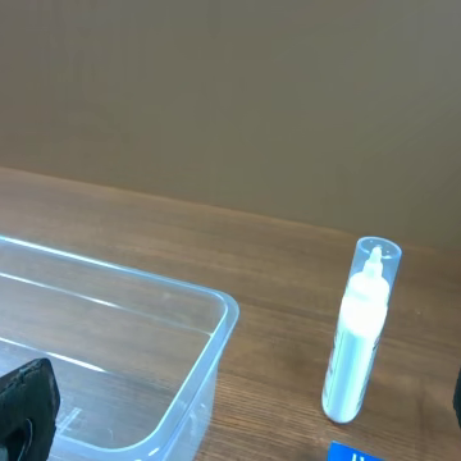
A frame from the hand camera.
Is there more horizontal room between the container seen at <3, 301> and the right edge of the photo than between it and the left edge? Yes.
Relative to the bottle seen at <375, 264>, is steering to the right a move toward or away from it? Toward.
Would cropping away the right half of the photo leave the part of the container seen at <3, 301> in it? Yes.
